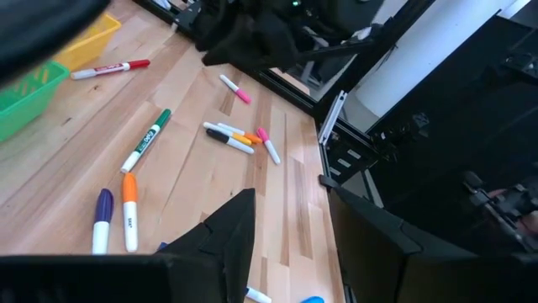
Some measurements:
Q: In a 1x2 grid whose cells are indexed by decreasing x, which cell contains the orange marker at (129, 180), column 0 or column 1? Answer in JSON.
A: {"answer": "column 1"}
Q: From the wrist camera's view, which side of the orange marker at (129, 180) faces away from the gripper: left or right? Answer in JSON.
A: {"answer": "left"}
